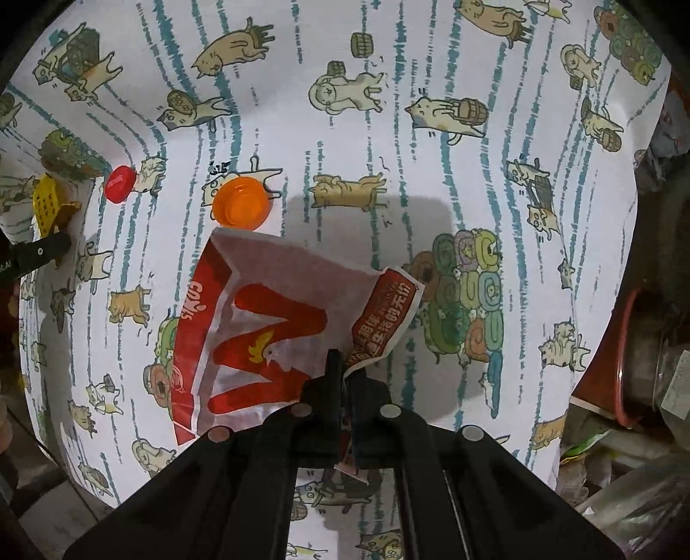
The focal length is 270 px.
**Question:** Give me the depth of the surface at (313, 259). Roughly is fine.
**Answer:** 10cm

**Question:** If you measured straight from the surface at (502, 342) to the surface at (418, 408) with a ruler, what would you get? Roughly is fine.
**Answer:** 6cm

**Question:** From where this photo was taken, how far away is the surface at (418, 408)? Roughly is fine.
**Answer:** 13cm

**Question:** How much distance separates the camera from the surface at (332, 137)? Roughly is fine.
**Answer:** 14cm

**Question:** Find which of the surface at (415, 308) and the surface at (340, 115) lies farther from the camera.
**Answer:** The surface at (340, 115)

